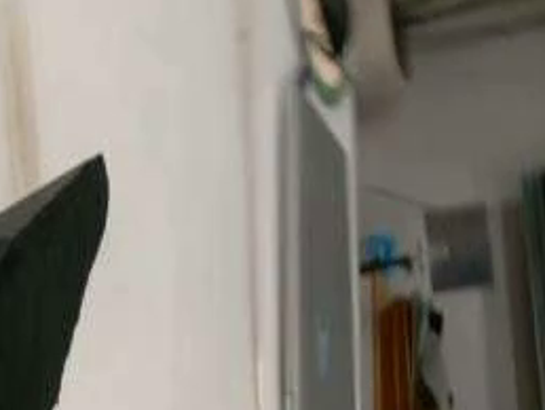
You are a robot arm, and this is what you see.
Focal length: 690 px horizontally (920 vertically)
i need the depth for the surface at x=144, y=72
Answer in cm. 56.3 centimeters.
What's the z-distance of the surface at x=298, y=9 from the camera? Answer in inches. 35.2 inches.
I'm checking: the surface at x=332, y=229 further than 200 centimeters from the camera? No.
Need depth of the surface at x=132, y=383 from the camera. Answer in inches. 19.5 inches.
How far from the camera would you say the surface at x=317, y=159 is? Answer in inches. 32.9 inches.
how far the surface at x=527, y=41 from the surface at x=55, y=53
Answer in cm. 247.6 centimeters.
